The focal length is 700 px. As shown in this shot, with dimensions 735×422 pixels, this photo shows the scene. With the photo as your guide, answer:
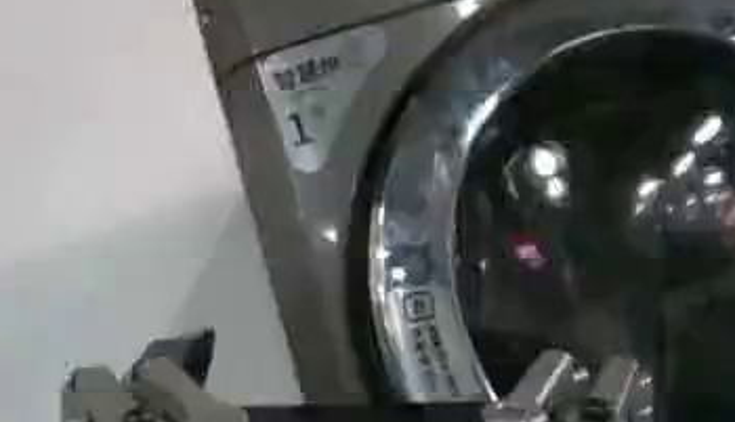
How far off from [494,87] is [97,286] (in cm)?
99.5

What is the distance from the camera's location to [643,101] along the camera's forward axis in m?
0.705

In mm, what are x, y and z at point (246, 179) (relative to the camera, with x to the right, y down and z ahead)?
(-118, -31, 665)

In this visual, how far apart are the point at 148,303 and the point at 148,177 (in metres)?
0.258

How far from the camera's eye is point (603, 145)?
70.2 centimetres

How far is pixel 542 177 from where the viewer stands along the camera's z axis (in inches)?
26.72

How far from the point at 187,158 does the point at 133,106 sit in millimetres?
168

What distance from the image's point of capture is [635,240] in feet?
2.257

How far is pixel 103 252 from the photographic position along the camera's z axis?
135.3 cm

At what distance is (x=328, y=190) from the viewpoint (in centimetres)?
63.7

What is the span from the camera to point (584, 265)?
67.2 centimetres

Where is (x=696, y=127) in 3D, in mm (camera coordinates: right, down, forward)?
(326, -84, 709)

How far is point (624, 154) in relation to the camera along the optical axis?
705mm

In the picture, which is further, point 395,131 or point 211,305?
point 211,305

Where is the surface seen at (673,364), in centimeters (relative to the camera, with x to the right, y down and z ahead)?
(28.7, 14.4, 68.0)

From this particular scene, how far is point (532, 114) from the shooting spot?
661 mm

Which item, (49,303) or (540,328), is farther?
(49,303)

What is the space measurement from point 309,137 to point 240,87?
0.302 ft

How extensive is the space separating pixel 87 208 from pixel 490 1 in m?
0.993

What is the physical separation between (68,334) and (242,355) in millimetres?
339
